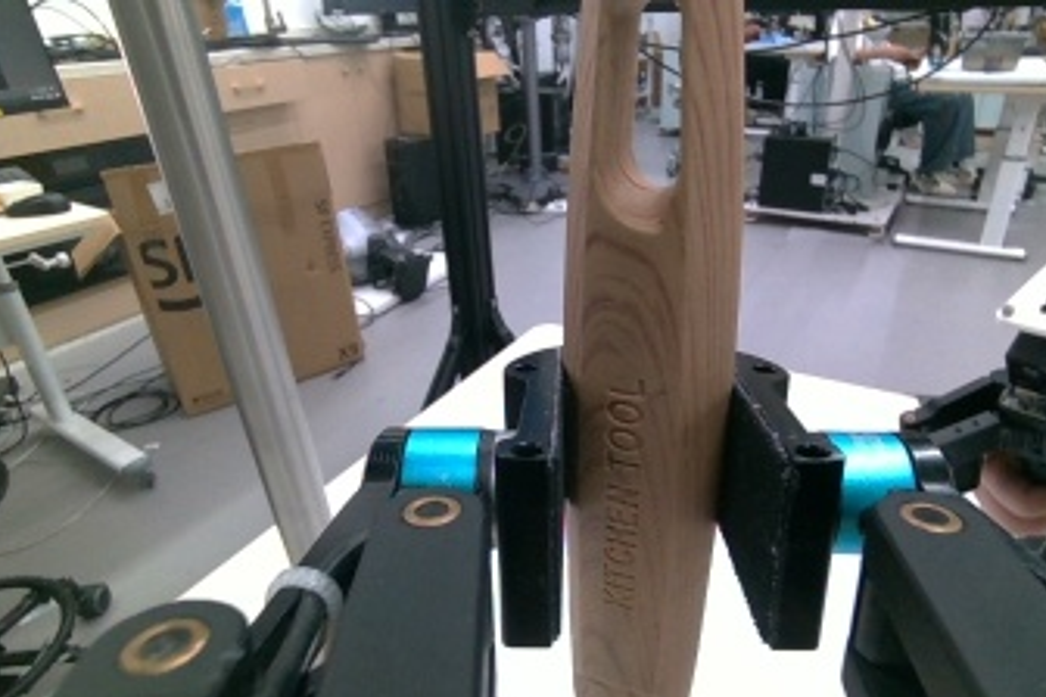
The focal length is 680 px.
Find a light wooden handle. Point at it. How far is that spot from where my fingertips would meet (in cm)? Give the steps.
Where the fingertips would meet: pixel (630, 417), depth ≈ 11.4 cm
Light wooden handle: pixel (652, 234), depth ≈ 8.4 cm
Forward = object depth - fingertip depth = 8.4 - 11.4 = -3.0 cm
Right of the fingertips ≈ 0.0 cm
Down from the fingertips ≈ -2.5 cm
Total distance = √(forward² + right² + down²) = √((-3.0)² + 0.0² + (-2.5)²) = 3.9 cm
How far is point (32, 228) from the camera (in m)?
1.248
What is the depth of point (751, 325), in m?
2.325
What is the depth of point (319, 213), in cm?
186.6
